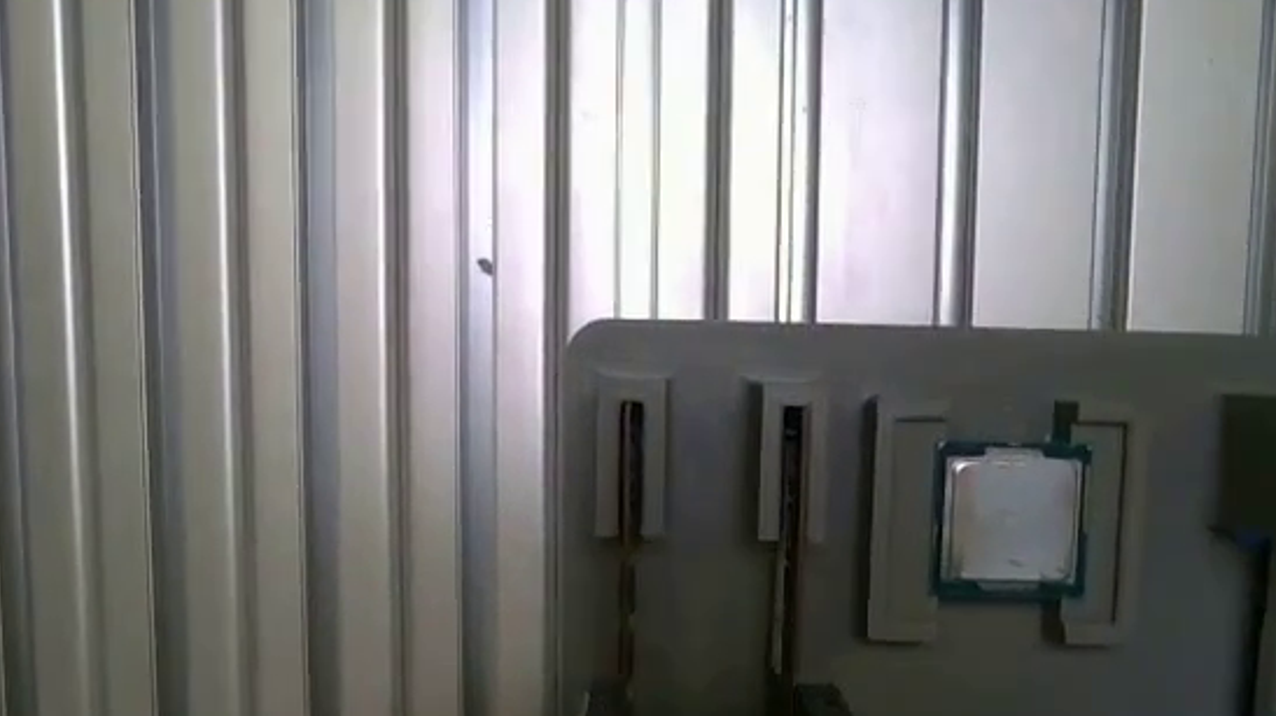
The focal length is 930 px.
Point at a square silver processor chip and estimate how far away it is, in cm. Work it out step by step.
Location: (1013, 497)
Endpoints: (1008, 586), (1015, 448)
Apparent size = sqrt((1015 - 1008)^2 + (586 - 448)^2) = 138 px
True size: about 3.2 cm
Distance = focal length * true size / apparent size = 930 * 3.2 / 138 = 21.6 cm
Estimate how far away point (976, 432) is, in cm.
21.9
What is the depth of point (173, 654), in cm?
23.9
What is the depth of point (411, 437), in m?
0.234
